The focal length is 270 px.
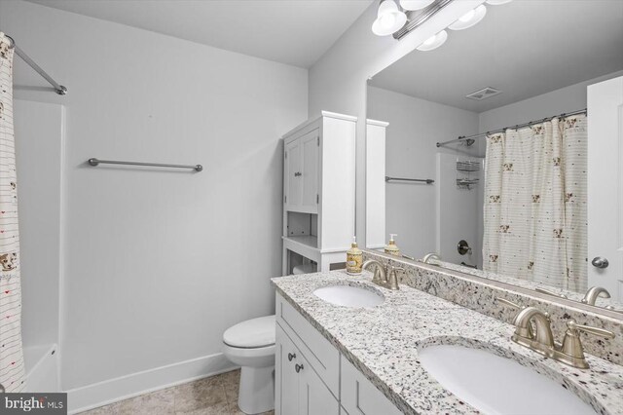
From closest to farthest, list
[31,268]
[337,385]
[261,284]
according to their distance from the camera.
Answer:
[337,385]
[31,268]
[261,284]

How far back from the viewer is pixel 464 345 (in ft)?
2.47

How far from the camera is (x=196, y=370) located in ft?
6.34

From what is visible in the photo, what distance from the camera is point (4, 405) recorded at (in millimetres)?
1051

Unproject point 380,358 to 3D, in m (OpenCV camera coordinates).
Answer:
(0.17, 0.37, 0.66)

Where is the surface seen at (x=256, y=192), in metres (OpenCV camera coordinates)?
(-0.44, -0.12, 2.16)

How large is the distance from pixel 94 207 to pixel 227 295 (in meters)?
1.05

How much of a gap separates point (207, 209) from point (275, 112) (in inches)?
37.6

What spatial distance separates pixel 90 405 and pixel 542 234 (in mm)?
2498

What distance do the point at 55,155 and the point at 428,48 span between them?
6.90 ft

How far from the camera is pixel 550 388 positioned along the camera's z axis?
0.61 m

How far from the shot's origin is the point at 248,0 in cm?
157

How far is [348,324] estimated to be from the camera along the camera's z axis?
2.80 ft

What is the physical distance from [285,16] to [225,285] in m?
1.89

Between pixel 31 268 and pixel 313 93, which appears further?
pixel 313 93

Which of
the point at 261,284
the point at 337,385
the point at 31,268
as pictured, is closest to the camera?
the point at 337,385

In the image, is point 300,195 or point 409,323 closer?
point 409,323

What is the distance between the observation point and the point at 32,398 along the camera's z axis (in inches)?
48.1

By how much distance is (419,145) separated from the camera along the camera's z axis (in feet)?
4.22

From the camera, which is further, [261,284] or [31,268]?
[261,284]

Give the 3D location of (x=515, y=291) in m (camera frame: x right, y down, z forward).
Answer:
(0.66, 0.27, 0.88)

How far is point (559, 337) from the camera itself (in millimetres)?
748

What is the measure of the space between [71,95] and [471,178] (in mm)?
2226
